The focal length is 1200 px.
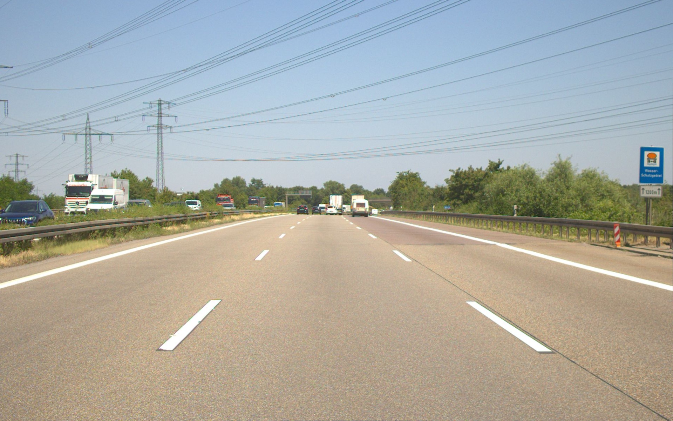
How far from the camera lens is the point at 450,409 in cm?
866

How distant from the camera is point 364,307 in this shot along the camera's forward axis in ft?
54.8

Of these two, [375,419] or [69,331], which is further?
[69,331]

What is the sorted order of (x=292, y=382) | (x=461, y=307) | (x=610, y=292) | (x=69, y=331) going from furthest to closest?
(x=610, y=292) → (x=461, y=307) → (x=69, y=331) → (x=292, y=382)

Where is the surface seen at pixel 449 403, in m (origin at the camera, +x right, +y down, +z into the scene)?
(0.86, 1.46, 8.96)

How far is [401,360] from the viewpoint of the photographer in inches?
446

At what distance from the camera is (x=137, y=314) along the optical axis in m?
15.5

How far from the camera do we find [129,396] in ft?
29.7

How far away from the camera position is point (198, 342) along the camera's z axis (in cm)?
1246

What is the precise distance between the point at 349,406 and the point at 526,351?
3.73 meters

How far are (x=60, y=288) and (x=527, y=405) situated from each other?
12177mm

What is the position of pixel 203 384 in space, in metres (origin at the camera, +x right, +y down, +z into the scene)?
(-1.07, 1.44, 9.81)

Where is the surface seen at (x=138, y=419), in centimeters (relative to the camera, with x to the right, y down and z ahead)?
(-134, 146, 828)

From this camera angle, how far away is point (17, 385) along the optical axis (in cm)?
958

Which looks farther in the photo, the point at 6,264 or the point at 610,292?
the point at 6,264

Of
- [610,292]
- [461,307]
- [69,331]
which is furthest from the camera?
[610,292]

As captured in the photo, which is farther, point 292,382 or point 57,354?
point 57,354

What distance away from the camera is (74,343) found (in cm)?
1253

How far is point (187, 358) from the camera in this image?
37.1ft

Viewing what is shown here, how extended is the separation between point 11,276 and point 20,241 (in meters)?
8.13

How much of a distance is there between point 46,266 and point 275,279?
6112 mm

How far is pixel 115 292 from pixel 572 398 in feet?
37.0

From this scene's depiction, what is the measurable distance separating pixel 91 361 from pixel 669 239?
26630 mm
